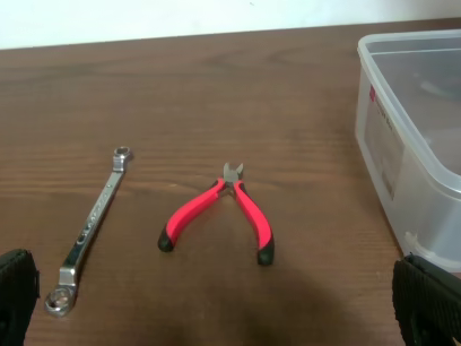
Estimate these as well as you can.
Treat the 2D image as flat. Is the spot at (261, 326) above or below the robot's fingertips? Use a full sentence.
The spot at (261, 326) appears below the robot's fingertips in the 2D image.
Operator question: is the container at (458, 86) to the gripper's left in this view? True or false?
False
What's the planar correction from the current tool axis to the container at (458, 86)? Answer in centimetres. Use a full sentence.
Aligning the claw with the container at (458, 86) in the gripper's own frame takes 22.3 centimetres to the right and 2.8 centimetres down.
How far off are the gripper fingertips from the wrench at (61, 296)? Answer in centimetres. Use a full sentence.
Measured from the fingertips, the wrench at (61, 296) is 21.0 centimetres away.
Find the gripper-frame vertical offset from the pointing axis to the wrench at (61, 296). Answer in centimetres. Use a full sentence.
The up/down move of the end effector in its own frame that lines it up with the wrench at (61, 296) is 13.9 centimetres down.
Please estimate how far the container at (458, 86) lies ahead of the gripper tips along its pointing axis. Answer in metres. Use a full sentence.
Ignoring sideways offset, the container at (458, 86) is ahead of the fingertips along the gripper's axis by 0.254 metres.
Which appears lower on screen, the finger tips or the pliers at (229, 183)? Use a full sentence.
In the shot, the finger tips appear lower than the pliers at (229, 183).
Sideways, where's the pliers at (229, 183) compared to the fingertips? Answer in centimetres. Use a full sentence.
The side offset from the fingertips to the pliers at (229, 183) works out to 1.2 centimetres to the right.
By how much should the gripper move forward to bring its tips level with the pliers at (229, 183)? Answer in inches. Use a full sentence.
Projected onto the approach axis, the distance from the fingertips to the pliers at (229, 183) comes to 8.1 inches.
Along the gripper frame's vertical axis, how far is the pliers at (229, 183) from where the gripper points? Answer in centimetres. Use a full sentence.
In the tool frame, the vertical correction needed to align with the pliers at (229, 183) is 10.3 centimetres down.
